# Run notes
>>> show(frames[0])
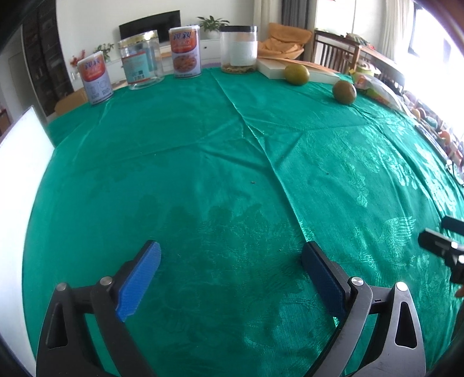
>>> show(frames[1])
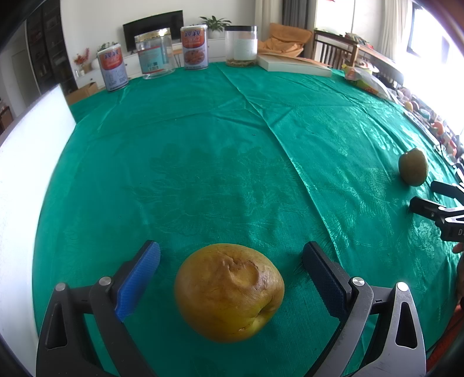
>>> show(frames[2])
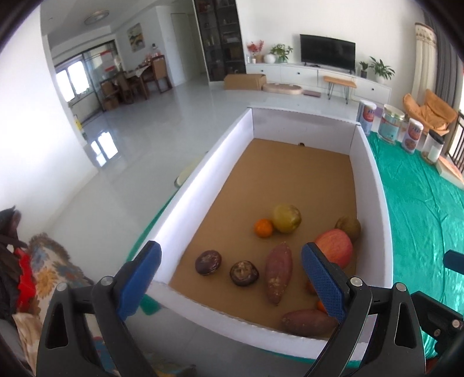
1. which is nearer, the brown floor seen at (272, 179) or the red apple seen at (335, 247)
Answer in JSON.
{"answer": "red apple"}
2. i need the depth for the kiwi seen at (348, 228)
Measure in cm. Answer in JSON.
{"answer_cm": 24.5}
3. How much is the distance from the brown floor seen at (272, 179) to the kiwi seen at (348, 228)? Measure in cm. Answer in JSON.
{"answer_cm": 19.8}
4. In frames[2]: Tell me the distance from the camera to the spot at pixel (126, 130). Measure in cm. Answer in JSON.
{"answer_cm": 224.7}
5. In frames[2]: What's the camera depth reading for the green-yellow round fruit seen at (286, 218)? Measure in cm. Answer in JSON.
{"answer_cm": 27.7}
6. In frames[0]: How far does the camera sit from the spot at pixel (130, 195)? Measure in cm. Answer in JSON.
{"answer_cm": 14.0}
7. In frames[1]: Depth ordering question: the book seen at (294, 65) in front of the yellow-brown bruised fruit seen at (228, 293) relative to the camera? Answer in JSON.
{"answer": false}
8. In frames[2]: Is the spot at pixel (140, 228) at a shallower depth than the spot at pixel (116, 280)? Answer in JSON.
{"answer": false}
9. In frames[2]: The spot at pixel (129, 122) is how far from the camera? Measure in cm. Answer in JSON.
{"answer_cm": 246.7}
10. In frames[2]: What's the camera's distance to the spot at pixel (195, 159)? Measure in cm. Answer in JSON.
{"answer_cm": 150.0}
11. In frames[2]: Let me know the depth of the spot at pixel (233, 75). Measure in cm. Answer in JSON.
{"answer_cm": 245.2}
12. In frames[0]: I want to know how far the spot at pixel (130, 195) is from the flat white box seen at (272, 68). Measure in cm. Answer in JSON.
{"answer_cm": 34.9}
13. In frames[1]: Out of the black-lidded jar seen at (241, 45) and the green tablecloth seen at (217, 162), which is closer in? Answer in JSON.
{"answer": "green tablecloth"}
